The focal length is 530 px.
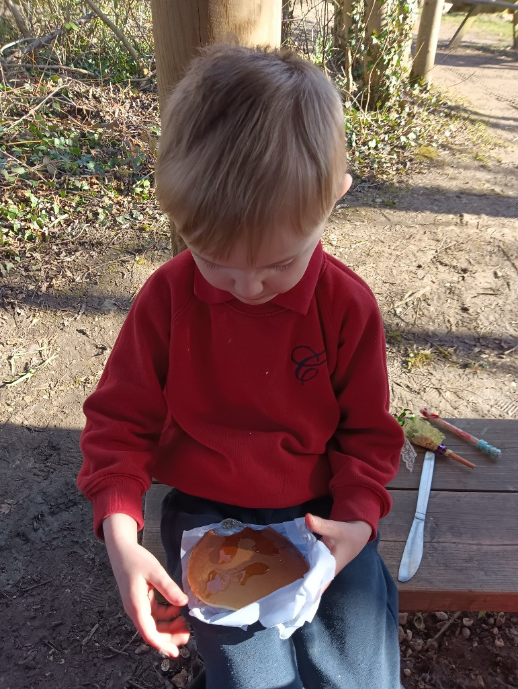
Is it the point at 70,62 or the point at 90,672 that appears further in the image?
the point at 70,62

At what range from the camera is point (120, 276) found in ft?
11.5

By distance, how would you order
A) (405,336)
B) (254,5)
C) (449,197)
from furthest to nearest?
1. (449,197)
2. (405,336)
3. (254,5)

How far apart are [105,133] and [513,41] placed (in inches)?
328

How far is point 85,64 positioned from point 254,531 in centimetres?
509

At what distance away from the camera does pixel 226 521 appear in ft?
4.48

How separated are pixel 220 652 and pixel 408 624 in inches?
41.3

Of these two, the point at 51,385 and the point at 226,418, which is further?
the point at 51,385

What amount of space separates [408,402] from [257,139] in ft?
6.79

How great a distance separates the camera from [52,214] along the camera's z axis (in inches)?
149

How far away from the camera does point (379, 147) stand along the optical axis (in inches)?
200

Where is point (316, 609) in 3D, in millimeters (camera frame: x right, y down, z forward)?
(127, 588, 1186)

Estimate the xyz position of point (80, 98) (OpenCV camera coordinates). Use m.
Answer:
(-1.52, -2.09, 4.54)

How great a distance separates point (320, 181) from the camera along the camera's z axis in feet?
3.38

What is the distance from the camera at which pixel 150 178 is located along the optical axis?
4.11 meters

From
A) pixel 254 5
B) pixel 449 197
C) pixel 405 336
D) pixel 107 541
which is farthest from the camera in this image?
pixel 449 197

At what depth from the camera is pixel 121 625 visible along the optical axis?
1.92 m

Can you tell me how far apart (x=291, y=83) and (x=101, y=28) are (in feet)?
17.2

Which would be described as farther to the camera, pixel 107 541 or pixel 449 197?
pixel 449 197

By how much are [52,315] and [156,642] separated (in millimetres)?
2437

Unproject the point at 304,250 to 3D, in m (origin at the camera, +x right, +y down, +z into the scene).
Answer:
(0.10, -0.20, 1.11)

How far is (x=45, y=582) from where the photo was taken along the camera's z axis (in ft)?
6.66

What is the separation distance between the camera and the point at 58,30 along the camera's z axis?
5.05 m
